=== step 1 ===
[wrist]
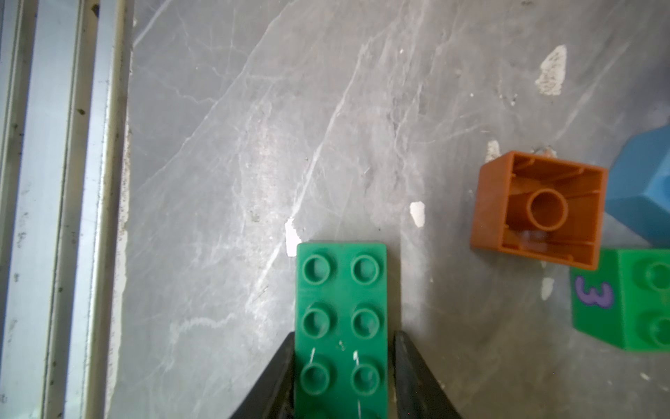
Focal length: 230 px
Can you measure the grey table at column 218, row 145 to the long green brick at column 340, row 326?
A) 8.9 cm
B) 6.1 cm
A) 8.9 cm
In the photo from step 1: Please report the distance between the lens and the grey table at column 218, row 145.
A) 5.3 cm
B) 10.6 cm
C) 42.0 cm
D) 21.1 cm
B) 10.6 cm
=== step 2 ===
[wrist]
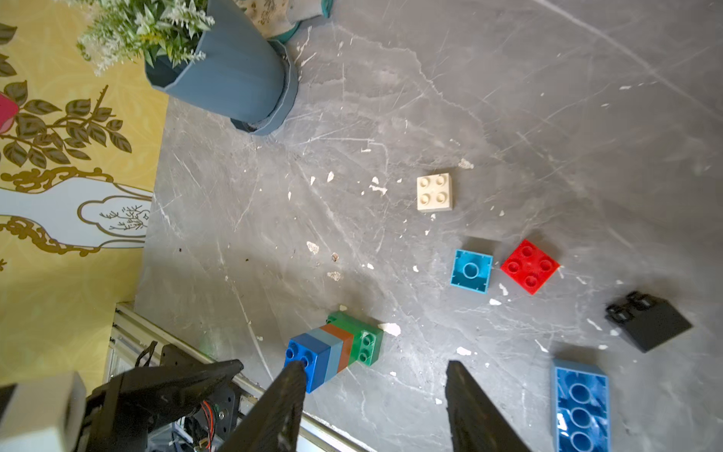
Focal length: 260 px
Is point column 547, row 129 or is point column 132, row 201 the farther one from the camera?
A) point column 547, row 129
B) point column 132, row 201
B) point column 132, row 201
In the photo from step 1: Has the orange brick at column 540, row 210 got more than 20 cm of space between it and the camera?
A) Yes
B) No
B) No
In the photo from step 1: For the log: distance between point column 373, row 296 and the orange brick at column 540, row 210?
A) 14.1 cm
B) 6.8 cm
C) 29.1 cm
B) 6.8 cm
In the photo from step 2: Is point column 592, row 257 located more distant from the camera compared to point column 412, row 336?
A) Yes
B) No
B) No
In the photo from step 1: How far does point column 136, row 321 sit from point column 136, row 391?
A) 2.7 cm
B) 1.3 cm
A) 2.7 cm
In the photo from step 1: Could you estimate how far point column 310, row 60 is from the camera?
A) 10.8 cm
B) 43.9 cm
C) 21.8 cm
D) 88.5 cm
A) 10.8 cm
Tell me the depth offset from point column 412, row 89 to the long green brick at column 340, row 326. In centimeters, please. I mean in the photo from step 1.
-2.7 cm
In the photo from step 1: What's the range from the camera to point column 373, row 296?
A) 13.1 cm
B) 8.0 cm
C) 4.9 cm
B) 8.0 cm
